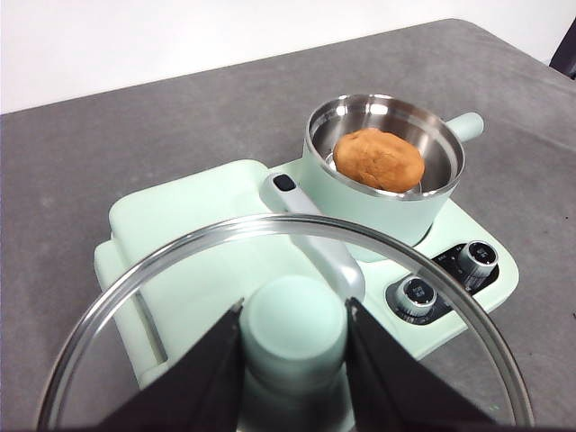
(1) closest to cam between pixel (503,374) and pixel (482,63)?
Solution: pixel (503,374)
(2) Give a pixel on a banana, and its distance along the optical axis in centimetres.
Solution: I can't see the banana here.
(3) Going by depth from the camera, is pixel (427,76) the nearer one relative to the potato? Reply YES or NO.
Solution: NO
